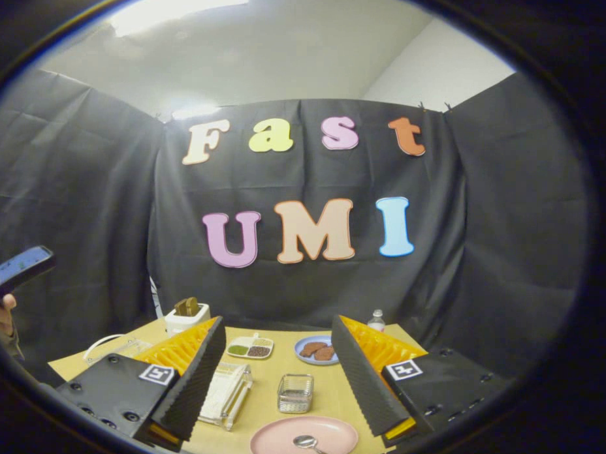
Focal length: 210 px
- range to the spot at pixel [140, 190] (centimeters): 92.9
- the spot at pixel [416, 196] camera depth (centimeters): 95.2
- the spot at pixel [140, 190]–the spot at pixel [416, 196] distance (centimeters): 147.3
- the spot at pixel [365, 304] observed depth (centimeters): 90.7
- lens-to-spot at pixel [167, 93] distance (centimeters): 125.5
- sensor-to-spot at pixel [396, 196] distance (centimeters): 96.1
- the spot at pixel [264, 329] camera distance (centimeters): 93.5
